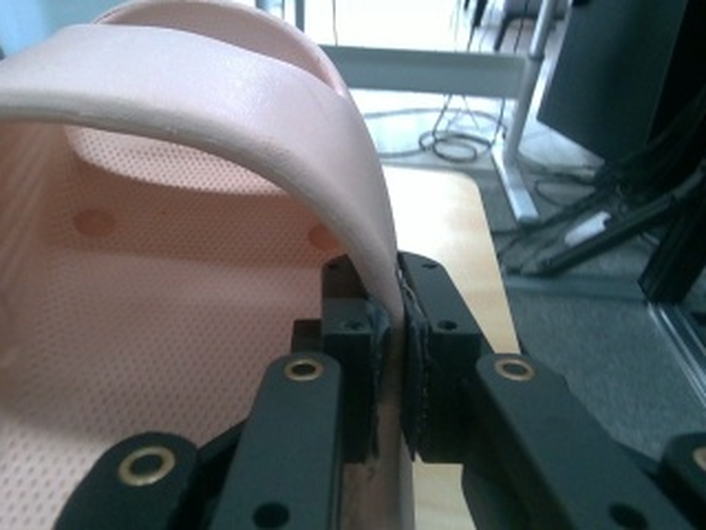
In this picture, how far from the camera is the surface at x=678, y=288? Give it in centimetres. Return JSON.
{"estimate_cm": 124.8}

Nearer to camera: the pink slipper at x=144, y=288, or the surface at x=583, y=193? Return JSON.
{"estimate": "pink slipper at x=144, y=288"}

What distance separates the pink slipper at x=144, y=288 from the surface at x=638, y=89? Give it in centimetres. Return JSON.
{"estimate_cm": 152.1}

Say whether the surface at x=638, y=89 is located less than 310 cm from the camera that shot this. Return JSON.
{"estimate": true}

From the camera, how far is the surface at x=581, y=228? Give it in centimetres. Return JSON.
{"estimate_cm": 148.9}

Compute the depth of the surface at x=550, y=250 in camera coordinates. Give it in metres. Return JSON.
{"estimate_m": 1.414}

